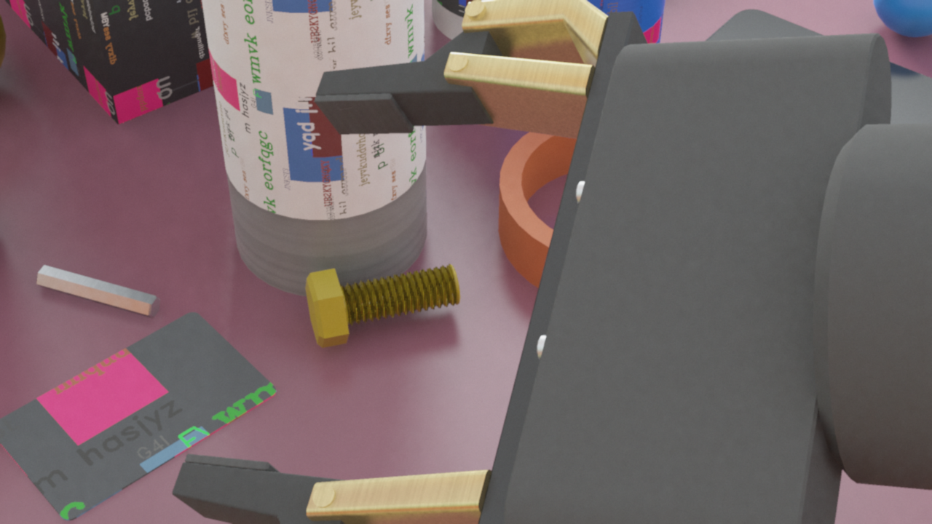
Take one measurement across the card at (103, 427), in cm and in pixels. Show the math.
True size ~ 8.5 cm
Opposite edges: (26, 475), (233, 348)
Size in the image = sqrt((233 - 26)**2 + (475 - 348)**2) = 243 px
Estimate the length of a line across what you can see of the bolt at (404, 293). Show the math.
True size ~ 5.6 cm
Opposite edges: (309, 311), (458, 284)
Size in the image = sqrt((458 - 309)**2 + (311 - 284)**2) = 151 px
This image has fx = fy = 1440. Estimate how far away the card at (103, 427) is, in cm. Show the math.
Distance = focal length * true size / size in the image = 1440 * 8.5 / 243 = 50.4 cm
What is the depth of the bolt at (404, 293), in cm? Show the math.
Distance = focal length * true size / size in the image = 1440 * 5.6 / 151 = 53.4 cm
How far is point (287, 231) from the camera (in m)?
0.525
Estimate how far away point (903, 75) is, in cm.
63.7
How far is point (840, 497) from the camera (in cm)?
48.0
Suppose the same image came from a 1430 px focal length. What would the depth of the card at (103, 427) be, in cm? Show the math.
Distance = focal length * true size / size in the image = 1430 * 8.5 / 243 = 50.0 cm
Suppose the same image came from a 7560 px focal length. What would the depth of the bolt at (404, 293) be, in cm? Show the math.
Distance = focal length * true size / size in the image = 7560 * 5.6 / 151 = 280.4 cm
